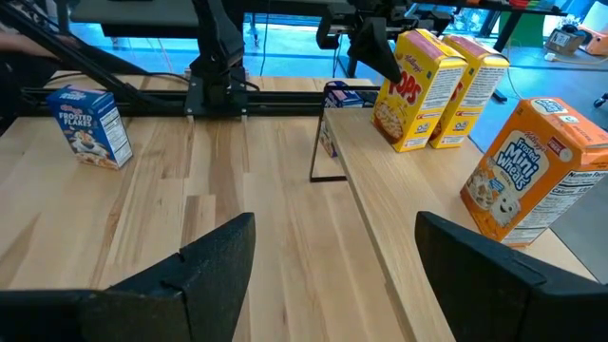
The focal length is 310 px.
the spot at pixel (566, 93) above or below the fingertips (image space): above
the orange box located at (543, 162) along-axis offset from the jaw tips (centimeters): 13.4
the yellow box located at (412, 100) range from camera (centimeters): 34.6
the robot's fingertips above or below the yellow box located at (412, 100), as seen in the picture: below
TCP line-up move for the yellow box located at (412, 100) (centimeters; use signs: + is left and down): [-10.5, -0.8]
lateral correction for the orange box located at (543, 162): right
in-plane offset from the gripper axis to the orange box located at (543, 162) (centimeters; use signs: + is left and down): [-17.5, 2.4]
